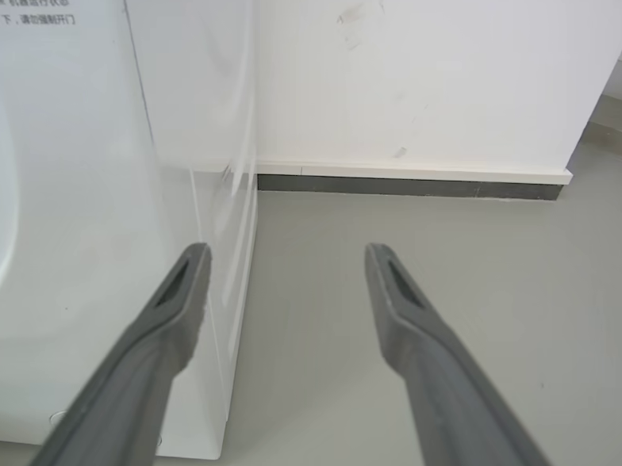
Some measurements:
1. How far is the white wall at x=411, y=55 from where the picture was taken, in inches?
28.7
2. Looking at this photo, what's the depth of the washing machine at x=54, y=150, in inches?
7.1
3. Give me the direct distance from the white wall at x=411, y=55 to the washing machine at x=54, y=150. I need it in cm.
69.2
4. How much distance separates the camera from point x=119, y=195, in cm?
19.7
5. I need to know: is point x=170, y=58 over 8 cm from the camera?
Yep
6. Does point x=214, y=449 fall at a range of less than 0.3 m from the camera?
Nope
